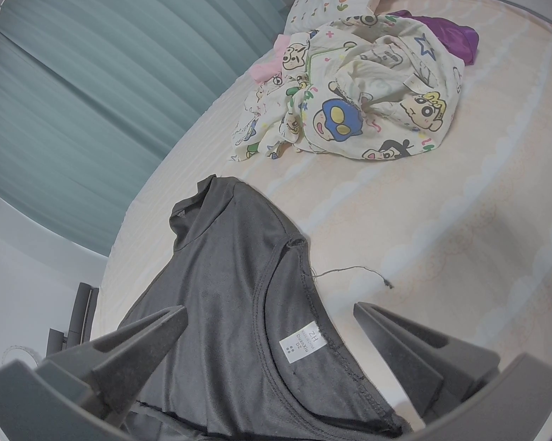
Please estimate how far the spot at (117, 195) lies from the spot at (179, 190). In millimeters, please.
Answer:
1596 millimeters
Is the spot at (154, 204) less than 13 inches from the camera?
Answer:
No
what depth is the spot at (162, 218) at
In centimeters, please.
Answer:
45.9 centimeters
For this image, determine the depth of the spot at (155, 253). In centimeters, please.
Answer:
38.0 centimeters
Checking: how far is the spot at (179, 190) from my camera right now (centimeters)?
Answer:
47.4 centimeters
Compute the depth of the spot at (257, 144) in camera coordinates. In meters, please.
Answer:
0.267 meters
